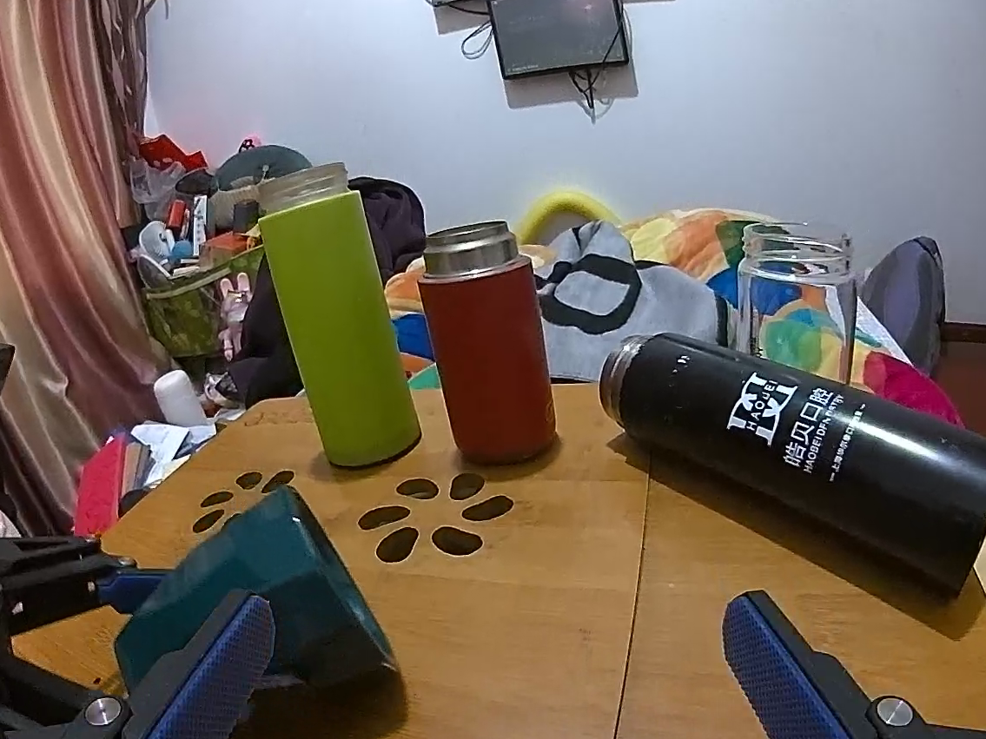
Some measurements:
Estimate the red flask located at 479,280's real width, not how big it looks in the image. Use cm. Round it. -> 6
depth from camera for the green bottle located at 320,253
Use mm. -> 267
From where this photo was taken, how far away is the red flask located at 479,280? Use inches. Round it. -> 10
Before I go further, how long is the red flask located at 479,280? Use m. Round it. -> 0.13
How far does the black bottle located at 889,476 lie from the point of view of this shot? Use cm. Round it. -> 16
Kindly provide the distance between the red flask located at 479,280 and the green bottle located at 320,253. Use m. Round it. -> 0.09
